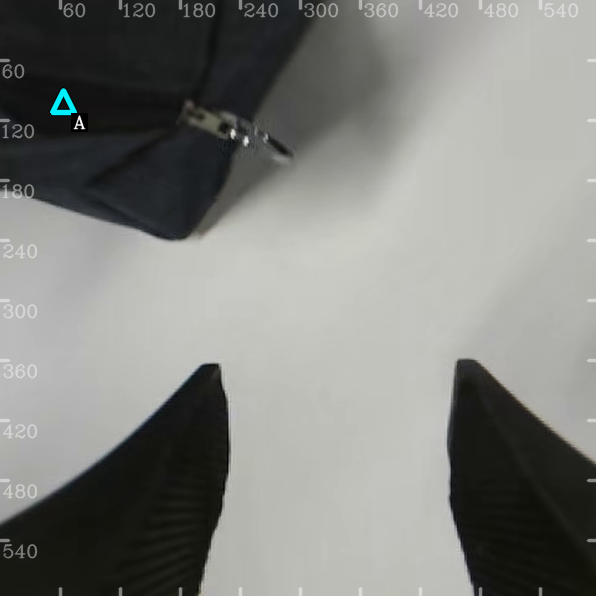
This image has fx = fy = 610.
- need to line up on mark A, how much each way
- Pointing the fingers straight at mark A calls for a shift of 0.057 m left and 0.053 m up.
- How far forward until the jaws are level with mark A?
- The remaining forward travel before the fingers are even with mark A is 0.038 m.
